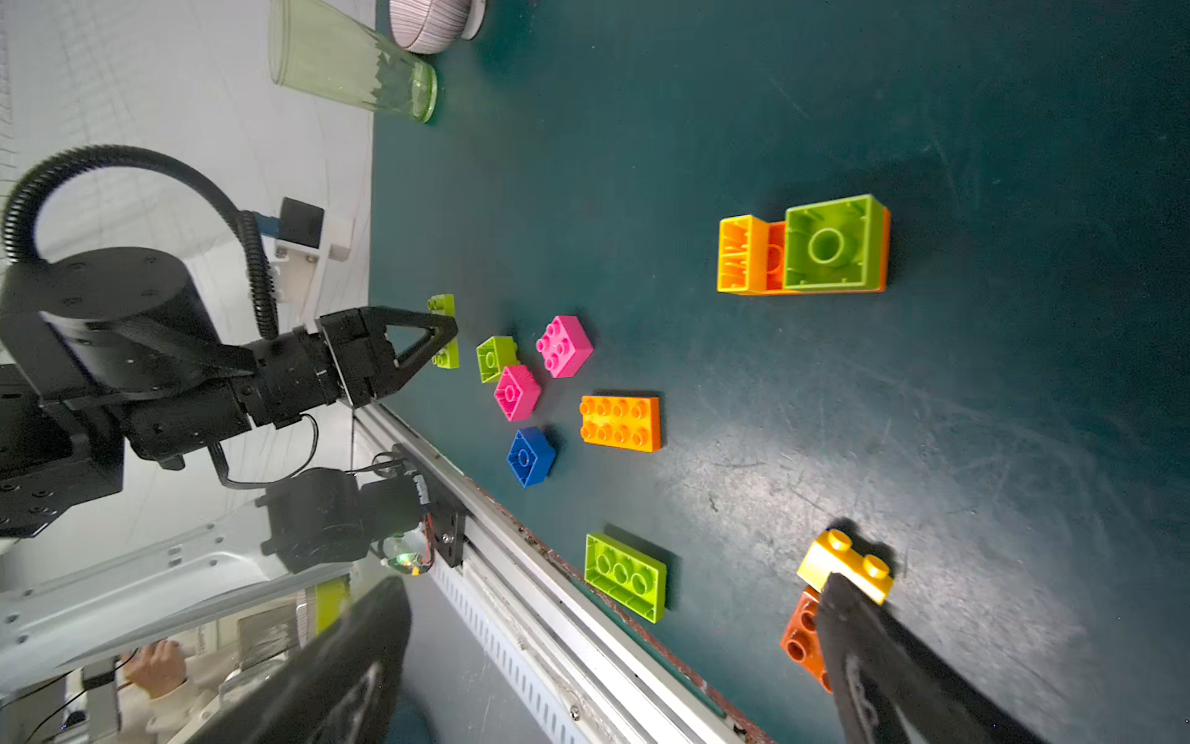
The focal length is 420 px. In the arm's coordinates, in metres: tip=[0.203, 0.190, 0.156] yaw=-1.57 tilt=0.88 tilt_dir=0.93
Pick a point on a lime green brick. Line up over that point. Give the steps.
Lime green brick: pixel (498, 349)
Going straight down, the gripper lands at: (825, 481)
Error right in the picture ≈ -0.259 m
Error up in the picture ≈ 0.066 m
Picture right, in the arm's axes = (cos(yaw), sin(yaw)) = (cos(-1.57), sin(-1.57)) = (0.001, -1.000)
Picture up, in the arm's axes = (-sin(yaw), cos(yaw)) = (1.000, 0.001)
Move = error right × picture right + error up × picture up = -0.259 × (0.001, -1.000) + 0.066 × (1.000, 0.001) = (0.066, 0.259) m
Goal = tip + move = (0.203, 0.190) + (0.066, 0.259) = (0.269, 0.449) m
Distance to move = √(0.066² + 0.259²) = 0.267 m
Lined up before moving (within 0.02 m)? 0.267 ≥ 0.02, so no
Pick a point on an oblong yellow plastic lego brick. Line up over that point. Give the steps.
Oblong yellow plastic lego brick: pixel (832, 556)
Going straight down, the gripper lands at: (825, 481)
Error right in the picture ≈ 0.007 m
Error up in the picture ≈ -0.028 m
Picture right, in the arm's axes = (cos(yaw), sin(yaw)) = (cos(-1.57), sin(-1.57)) = (0.001, -1.000)
Picture up, in the arm's axes = (-sin(yaw), cos(yaw)) = (1.000, 0.001)
Move = error right × picture right + error up × picture up = 0.007 × (0.001, -1.000) + (-0.028) × (1.000, 0.001) = (-0.028, -0.007) m
Goal = tip + move = (0.203, 0.190) + (-0.028, -0.007) = (0.175, 0.183) m
Distance to move = √((-0.028)² + (-0.007)²) = 0.029 m
Lined up before moving (within 0.02 m)? 0.029 ≥ 0.02, so no
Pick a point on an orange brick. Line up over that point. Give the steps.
Orange brick: pixel (621, 422)
Going straight down, the gripper lands at: (825, 481)
Error right in the picture ≈ -0.122 m
Error up in the picture ≈ 0.017 m
Picture right, in the arm's axes = (cos(yaw), sin(yaw)) = (cos(-1.57), sin(-1.57)) = (0.001, -1.000)
Picture up, in the arm's axes = (-sin(yaw), cos(yaw)) = (1.000, 0.001)
Move = error right × picture right + error up × picture up = -0.122 × (0.001, -1.000) + 0.017 × (1.000, 0.001) = (0.017, 0.122) m
Goal = tip + move = (0.203, 0.190) + (0.017, 0.122) = (0.220, 0.312) m
Distance to move = √(0.017² + 0.122²) = 0.123 m
Lined up before moving (within 0.02 m)? 0.123 ≥ 0.02, so no
